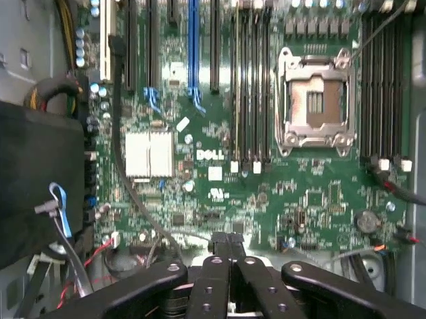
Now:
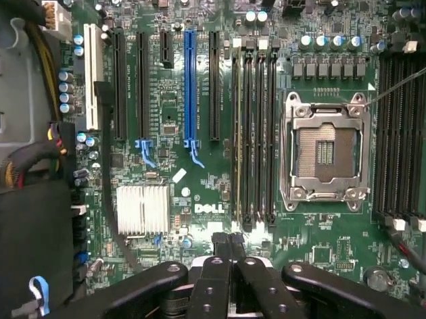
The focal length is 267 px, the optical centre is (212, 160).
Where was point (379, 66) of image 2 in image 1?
[361, 26]
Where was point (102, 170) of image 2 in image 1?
[112, 119]
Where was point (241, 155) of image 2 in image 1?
[239, 105]
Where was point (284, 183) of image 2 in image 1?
[278, 131]
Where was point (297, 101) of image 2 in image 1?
[289, 56]
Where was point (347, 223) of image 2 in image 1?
[337, 168]
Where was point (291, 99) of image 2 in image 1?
[284, 54]
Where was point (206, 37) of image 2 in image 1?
[208, 1]
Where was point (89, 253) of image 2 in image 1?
[98, 198]
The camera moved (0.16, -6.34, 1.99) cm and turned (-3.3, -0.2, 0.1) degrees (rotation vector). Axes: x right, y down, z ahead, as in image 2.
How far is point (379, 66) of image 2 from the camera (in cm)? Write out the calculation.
Match in image 1: (361, 26)
Lens distortion: small
Without the rotation = (361, 26) rotated by (3.3, 0.2, -0.1) degrees = (367, 6)
Parallax in y = 6 - 66 = -60 px
Pixels from centre = 6 - 160 = -154 px
Depth = (focal length * move down - pixels from centre * move ahead) / parallax = (267 * (-6.34) - (-154) * 1.99) / (-60) = (-1692.78 - (-306.46)) / (-60) = -1386.32 / (-60) = 23.1 cm
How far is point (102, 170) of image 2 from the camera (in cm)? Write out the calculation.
Match in image 1: (112, 119)
Lens distortion: small
Without the rotation = (112, 119) rotated by (3.3, 0.2, -0.1) degrees = (112, 103)
Parallax in y = 103 - 170 = -67 px
Pixels from centre = 103 - 160 = -57 px
Depth = (focal length * move down - pixels from centre * move ahead) / parallax = (267 * (-6.34) - (-57) * 1.99) / (-67) = (-1692.78 - (-113.43)) / (-67) = -1579.35 / (-67) = 23.6 cm
